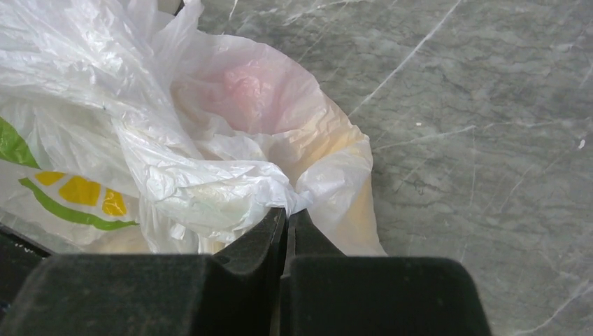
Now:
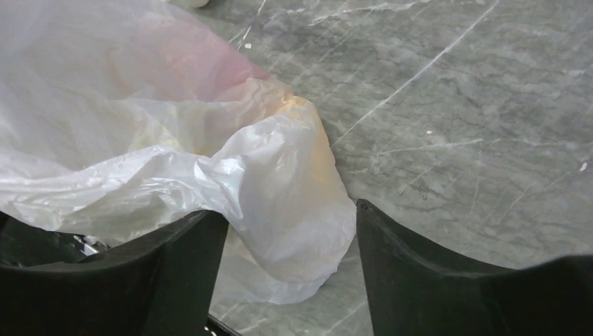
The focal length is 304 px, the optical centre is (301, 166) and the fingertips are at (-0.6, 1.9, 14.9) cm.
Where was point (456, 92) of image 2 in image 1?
[443, 79]
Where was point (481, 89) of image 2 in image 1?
[468, 73]
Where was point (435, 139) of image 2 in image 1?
[426, 131]
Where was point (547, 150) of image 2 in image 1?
[542, 130]
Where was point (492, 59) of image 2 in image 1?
[476, 41]
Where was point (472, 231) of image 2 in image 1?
[473, 222]
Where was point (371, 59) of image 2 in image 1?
[351, 53]
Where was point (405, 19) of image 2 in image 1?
[382, 8]
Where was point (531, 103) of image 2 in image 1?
[521, 83]
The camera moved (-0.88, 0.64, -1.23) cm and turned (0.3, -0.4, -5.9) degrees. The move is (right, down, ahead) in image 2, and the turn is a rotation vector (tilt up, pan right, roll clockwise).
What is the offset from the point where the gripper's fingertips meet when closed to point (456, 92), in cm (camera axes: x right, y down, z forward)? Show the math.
In image 1: (443, 79)
Lens distortion: small
Without the rotation = (443, 79) rotated by (-0.3, 0.4, 5.9) degrees = (454, 96)
Parallax in y = 96 - 92 = 4 px, too small to triangulate
Depth by eye ≈ 28.0 cm
Right of the camera = (x - centre x) * depth / focal length = (456 - 301) * 28.0 / 304 = 14.3 cm
Down from the camera = (y - centre y) * depth / focal length = (92 - 166) * 28.0 / 304 = -6.8 cm
From the fingertips = (right, down, depth) - fingertips = (14.3, -6.8, 28.0) - (-0.6, 1.9, 14.9) = (14.9, -8.7, 13.1) cm
Between the fingers? no
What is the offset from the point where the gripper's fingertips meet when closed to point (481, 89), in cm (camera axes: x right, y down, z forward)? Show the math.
In image 1: (468, 73)
Lens distortion: small
Without the rotation = (468, 73) rotated by (-0.3, 0.4, 5.9) degrees = (479, 92)
Parallax in y = 92 - 89 = 3 px, too small to triangulate
Depth by eye ≈ 27.7 cm
Right of the camera = (x - centre x) * depth / focal length = (481 - 301) * 27.7 / 304 = 16.4 cm
Down from the camera = (y - centre y) * depth / focal length = (89 - 166) * 27.7 / 304 = -7.0 cm
From the fingertips = (right, down, depth) - fingertips = (16.4, -7.0, 27.7) - (-0.6, 1.9, 14.9) = (17.0, -8.9, 12.8) cm
Between the fingers? no
